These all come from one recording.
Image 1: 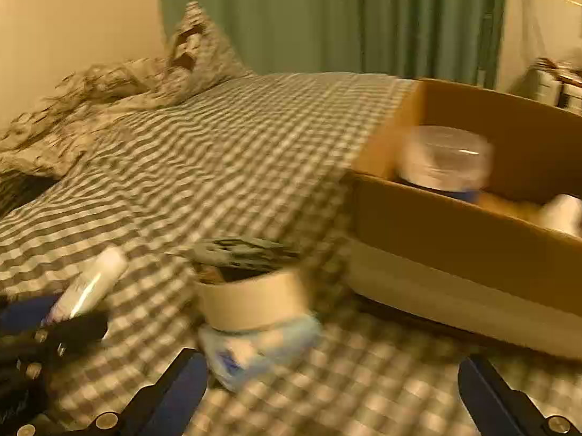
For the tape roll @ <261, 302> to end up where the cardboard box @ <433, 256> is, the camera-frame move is 92 mm right, 27 mm up and 31 mm back.
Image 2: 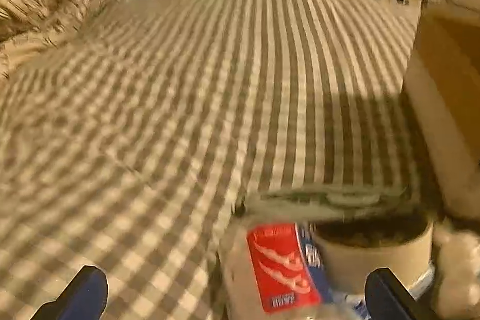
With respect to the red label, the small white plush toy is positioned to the right in the frame.
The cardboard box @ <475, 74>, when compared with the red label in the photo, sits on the right.
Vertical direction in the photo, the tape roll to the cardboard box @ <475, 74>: up.
